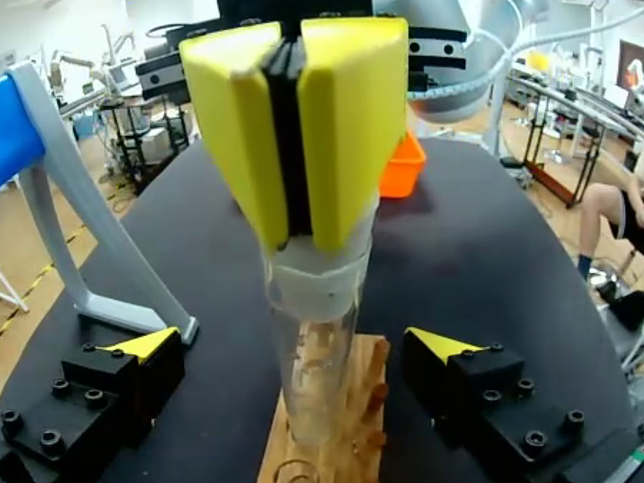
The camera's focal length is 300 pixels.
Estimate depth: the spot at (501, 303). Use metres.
The camera is 0.285 m from the spot at (501, 303).
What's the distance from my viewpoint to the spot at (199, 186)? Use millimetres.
Maybe 485 mm.
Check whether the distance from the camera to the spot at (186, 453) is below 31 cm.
Yes
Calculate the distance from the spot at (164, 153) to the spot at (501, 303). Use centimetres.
roughly 264.3 cm
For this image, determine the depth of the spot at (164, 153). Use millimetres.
2274 mm, roughly.
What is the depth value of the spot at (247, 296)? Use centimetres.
Maybe 30.6 cm.
